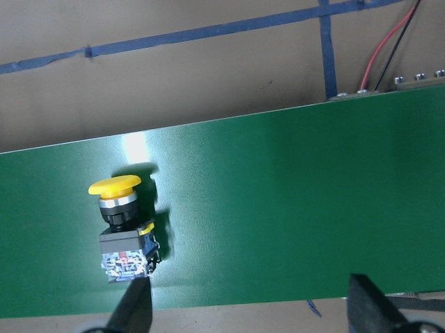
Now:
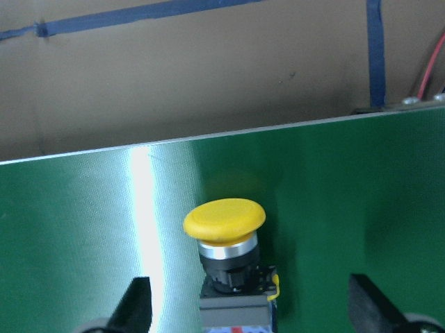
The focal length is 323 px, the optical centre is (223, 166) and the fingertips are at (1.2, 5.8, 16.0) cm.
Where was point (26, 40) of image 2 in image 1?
[75, 60]
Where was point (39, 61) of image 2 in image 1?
[85, 75]
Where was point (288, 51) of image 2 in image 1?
[267, 65]
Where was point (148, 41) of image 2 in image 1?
[166, 60]
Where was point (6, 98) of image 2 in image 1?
[60, 101]
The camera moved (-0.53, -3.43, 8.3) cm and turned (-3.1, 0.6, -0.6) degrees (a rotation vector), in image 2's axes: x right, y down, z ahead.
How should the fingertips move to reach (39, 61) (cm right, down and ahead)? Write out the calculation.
Same point in image 1: (85, 75)
Lens distortion: small
Corrected for the turn = (85, 75) rotated by (3.1, -0.6, 0.6) degrees = (80, 54)
Shift in x = 80 - 39 = 41 px
Pixels from centre = 80 - 223 = -143 px
Depth = (focal length · move right - pixels from centre · move ahead) / shift = (323 · (-0.53) - (-143) · 8.3) / 41 = (-171.19 - (-1186.9)) / 41 = 1015.71 / 41 = 24.8 cm
Right of the camera ≈ -14.2 cm
Down from the camera ≈ -8.2 cm
Offset = (right, down, depth) - fingertips = (-14.2, -8.2, 24.8) - (1.2, 5.8, 16.0) = (-15.4, -14.0, 8.8) cm
If I closed now, would that point be between the fingertips? no
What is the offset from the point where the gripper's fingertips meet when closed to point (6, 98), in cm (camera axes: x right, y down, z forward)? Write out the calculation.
Same point in image 1: (60, 101)
Lens distortion: small
Corrected for the turn = (60, 101) rotated by (3.1, -0.6, 0.6) degrees = (54, 80)
Shift in x = 54 - 6 = 48 px
Pixels from centre = 54 - 223 = -169 px
Depth = (focal length · move right - pixels from centre · move ahead) / shift = (323 · (-0.53) - (-169) · 8.3) / 48 = (-171.19 - (-1402.7)) / 48 = 1231.51 / 48 = 25.7 cm
Right of the camera ≈ -17.4 cm
Down from the camera ≈ -5.5 cm
Offset = (right, down, depth) - fingertips = (-17.4, -5.5, 25.7) - (1.2, 5.8, 16.0) = (-18.6, -11.3, 9.7) cm
If I closed now, would that point be between the fingertips? no
